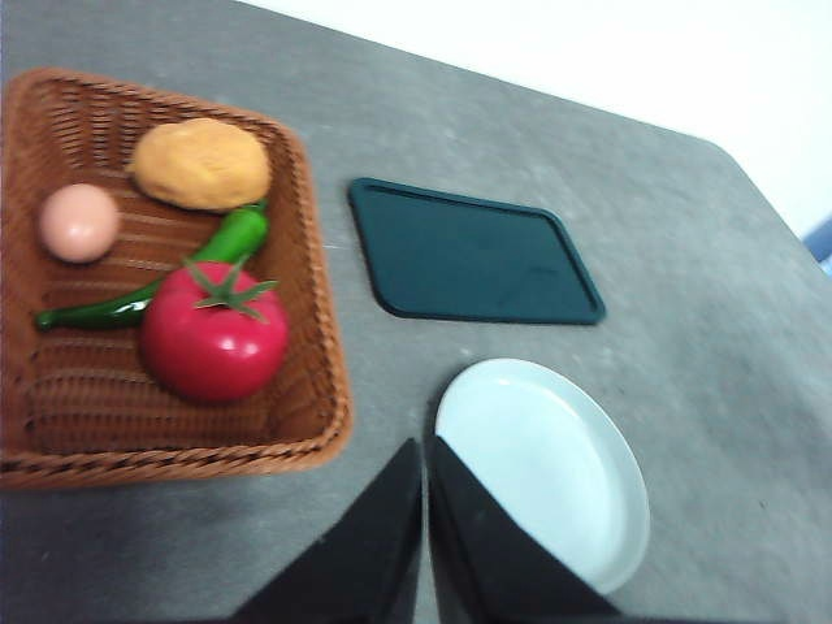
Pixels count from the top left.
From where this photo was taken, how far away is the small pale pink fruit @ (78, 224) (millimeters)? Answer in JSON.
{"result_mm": 357}
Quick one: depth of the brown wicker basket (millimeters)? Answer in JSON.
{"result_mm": 376}
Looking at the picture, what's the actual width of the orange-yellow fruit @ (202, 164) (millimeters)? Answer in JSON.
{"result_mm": 64}
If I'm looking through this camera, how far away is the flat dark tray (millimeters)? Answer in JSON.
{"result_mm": 591}
